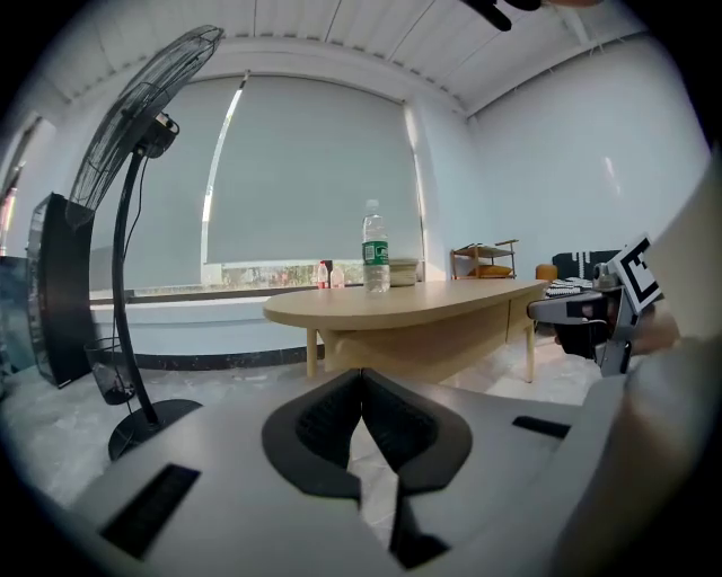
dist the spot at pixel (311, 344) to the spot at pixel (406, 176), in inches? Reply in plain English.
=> A string stretched from the spot at pixel (311, 344) to the spot at pixel (406, 176) would measure 73.6 in.
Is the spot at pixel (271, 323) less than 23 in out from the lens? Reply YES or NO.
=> NO
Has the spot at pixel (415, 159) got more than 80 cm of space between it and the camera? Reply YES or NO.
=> YES
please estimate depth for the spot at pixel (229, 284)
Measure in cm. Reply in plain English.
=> The spot at pixel (229, 284) is at a depth of 115.6 cm.
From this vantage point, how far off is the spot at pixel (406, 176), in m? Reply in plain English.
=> The estimated depth of the spot at pixel (406, 176) from the camera is 1.633 m.
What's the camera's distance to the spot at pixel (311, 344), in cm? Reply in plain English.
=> The estimated depth of the spot at pixel (311, 344) from the camera is 57.2 cm.
